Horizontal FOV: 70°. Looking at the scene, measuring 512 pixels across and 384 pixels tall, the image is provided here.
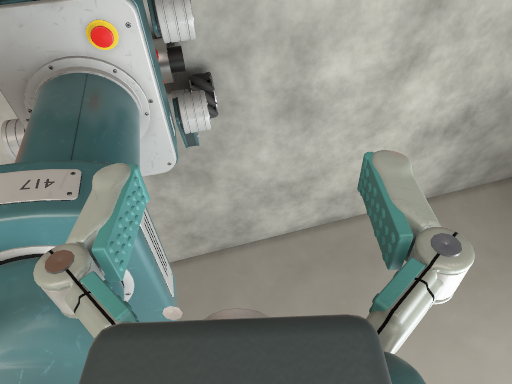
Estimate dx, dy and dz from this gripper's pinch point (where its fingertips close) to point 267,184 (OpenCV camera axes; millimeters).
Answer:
(52, -27, 1476)

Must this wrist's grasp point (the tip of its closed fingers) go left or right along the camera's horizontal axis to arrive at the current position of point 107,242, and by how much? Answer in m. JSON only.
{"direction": "left", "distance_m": 0.036}

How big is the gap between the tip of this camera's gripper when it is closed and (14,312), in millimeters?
298

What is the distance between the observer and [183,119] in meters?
0.79

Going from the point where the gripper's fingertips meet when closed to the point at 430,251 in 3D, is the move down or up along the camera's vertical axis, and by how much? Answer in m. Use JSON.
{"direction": "down", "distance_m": 0.020}

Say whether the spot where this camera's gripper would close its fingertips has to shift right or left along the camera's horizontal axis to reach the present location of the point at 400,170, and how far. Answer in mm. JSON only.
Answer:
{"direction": "right", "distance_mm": 43}

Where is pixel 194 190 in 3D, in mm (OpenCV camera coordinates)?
(-256, -6, 1526)

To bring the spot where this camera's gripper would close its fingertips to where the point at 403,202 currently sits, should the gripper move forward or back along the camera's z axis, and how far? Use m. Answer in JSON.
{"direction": "back", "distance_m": 0.024}

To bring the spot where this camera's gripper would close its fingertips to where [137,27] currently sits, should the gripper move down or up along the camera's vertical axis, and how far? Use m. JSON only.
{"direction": "up", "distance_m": 0.255}

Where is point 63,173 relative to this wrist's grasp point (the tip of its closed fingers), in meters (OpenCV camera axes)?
(-0.186, -0.012, 0.237)

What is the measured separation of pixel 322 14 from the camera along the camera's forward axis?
1.10 meters

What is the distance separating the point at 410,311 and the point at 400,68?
4.588 ft

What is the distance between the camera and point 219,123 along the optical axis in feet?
4.29

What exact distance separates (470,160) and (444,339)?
33.81 inches

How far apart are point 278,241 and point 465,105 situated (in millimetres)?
1030

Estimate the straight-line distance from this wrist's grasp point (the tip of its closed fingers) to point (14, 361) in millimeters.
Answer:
301

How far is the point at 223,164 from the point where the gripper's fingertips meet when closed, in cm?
134.6

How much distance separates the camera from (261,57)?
116.0 centimetres

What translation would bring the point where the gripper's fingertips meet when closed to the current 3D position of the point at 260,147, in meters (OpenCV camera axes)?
(0.019, -0.168, 1.313)

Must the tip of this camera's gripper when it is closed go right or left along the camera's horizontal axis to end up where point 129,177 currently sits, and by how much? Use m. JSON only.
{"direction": "left", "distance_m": 0.037}
